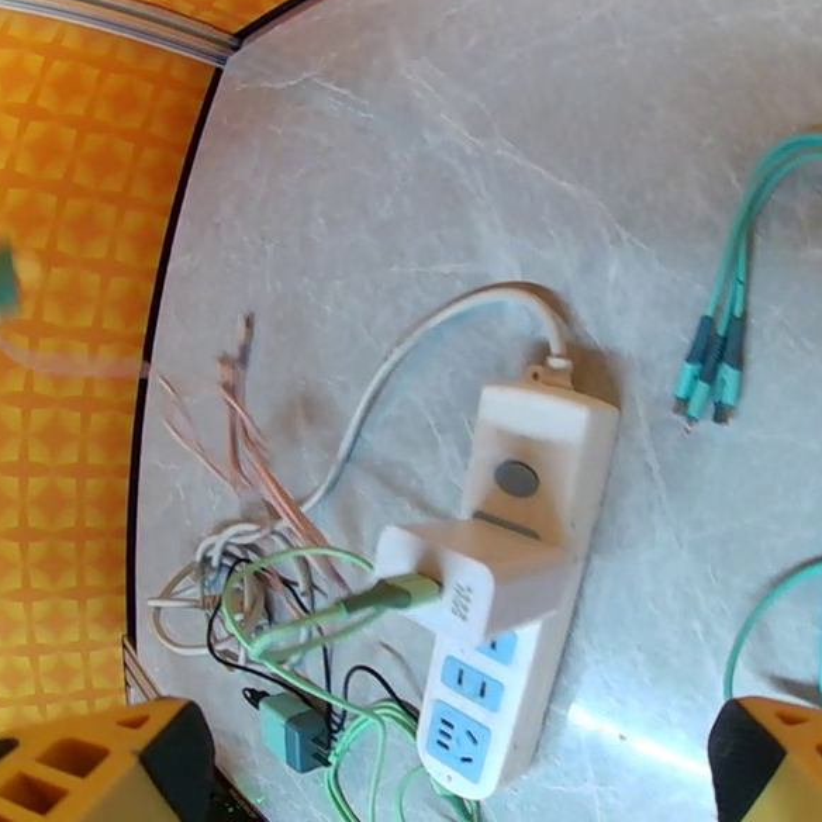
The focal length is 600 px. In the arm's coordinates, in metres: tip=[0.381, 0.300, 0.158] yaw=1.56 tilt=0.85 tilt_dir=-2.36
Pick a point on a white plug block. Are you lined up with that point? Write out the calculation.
White plug block: pixel (501, 579)
Where the gripper would land if lowered vertically: (715, 581)
Gap right in the image ~ -0.048 m
Gap up in the image ~ 0.009 m
Image right, in the arm's axes = (cos(yaw), sin(yaw)) = (cos(1.56), sin(1.56)) = (0.011, 1.000)
Image up, in the arm's axes = (-sin(yaw), cos(yaw)) = (-1.000, 0.011)
Move = gap right * image right + gap up * image up = -0.048 * (0.011, 1.000) + 0.009 * (-1.000, 0.011) = (-0.010, -0.048) m
New position = tip + move = (0.381, 0.300) + (-0.010, -0.048) = (0.371, 0.252) m
Distance to move = sqrt((-0.010)**2 + (-0.048)**2) = 0.049 m
Lined up (within 0.02 m)? 0.049 >= 0.02, so no
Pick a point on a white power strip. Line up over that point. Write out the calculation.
White power strip: pixel (544, 439)
Where the gripper would land if lowered vertically: (715, 581)
Gap right in the image ~ -0.059 m
Gap up in the image ~ 0.054 m
Image right, in the arm's axes = (cos(yaw), sin(yaw)) = (cos(1.56), sin(1.56)) = (0.011, 1.000)
Image up, in the arm's axes = (-sin(yaw), cos(yaw)) = (-1.000, 0.011)
Move = gap right * image right + gap up * image up = -0.059 * (0.011, 1.000) + 0.054 * (-1.000, 0.011) = (-0.055, -0.058) m
New position = tip + move = (0.381, 0.300) + (-0.055, -0.058) = (0.326, 0.242) m
Distance to move = sqrt((-0.055)**2 + (-0.058)**2) = 0.080 m
Lined up before moving (within 0.02 m)? 0.080 >= 0.02, so no
